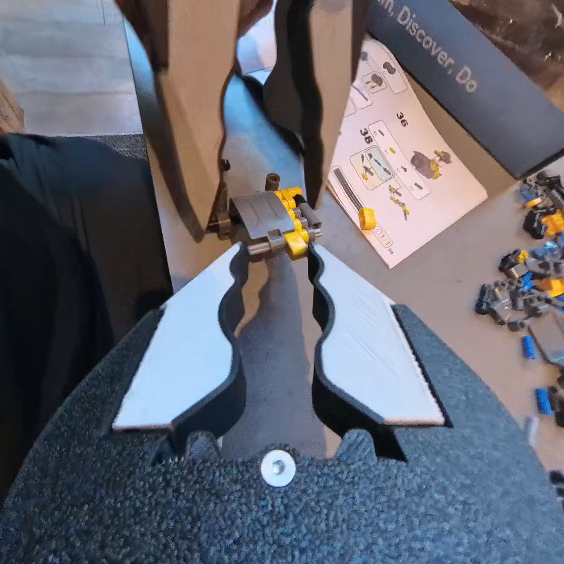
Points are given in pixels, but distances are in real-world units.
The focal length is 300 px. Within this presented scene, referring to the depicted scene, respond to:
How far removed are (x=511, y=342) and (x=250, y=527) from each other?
232mm

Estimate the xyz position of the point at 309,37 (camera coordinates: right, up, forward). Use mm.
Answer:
(12, 106, 128)

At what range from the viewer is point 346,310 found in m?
0.09

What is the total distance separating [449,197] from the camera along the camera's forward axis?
23.9cm

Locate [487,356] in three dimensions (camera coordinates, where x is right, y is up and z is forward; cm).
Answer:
(13.7, -5.0, 20.1)

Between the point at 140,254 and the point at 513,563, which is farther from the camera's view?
the point at 140,254

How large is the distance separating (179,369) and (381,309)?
0.06 meters

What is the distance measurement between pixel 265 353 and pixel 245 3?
6.71 inches

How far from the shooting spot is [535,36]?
0.24 m

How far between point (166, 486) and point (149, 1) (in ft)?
0.43

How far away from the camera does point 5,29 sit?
0.96 m

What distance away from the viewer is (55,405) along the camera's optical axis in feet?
0.59

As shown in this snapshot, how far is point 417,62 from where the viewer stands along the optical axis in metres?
0.27

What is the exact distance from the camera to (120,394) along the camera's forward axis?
2.68 inches

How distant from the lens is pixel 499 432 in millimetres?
62

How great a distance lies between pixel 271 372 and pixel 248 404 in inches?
0.78

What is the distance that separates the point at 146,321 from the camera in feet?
0.29

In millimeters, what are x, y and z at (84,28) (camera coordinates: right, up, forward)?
(-701, 892, 1039)

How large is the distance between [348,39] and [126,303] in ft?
0.82
